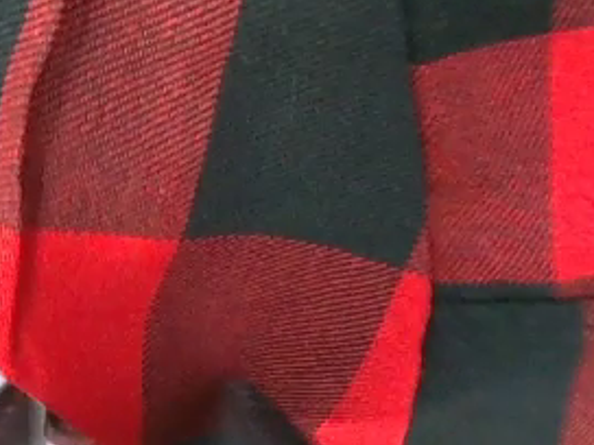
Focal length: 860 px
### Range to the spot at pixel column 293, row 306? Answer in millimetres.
140 millimeters

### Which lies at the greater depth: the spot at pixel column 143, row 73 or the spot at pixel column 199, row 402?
The spot at pixel column 199, row 402

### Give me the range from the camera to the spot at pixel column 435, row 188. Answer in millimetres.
136 millimeters

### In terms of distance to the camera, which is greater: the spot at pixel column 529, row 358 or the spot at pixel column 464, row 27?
The spot at pixel column 529, row 358

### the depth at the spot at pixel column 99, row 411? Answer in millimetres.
129 millimeters

